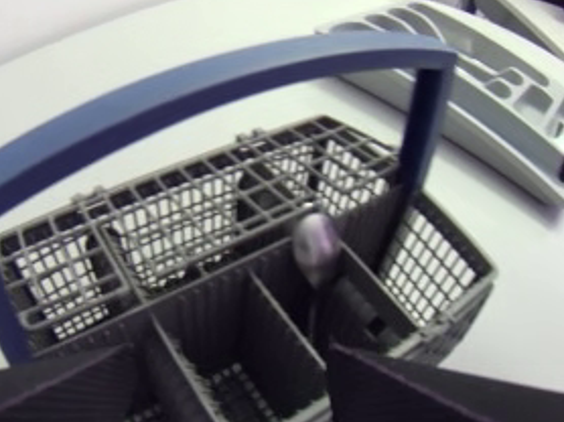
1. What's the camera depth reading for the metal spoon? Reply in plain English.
Its depth is about 21.8 centimeters.
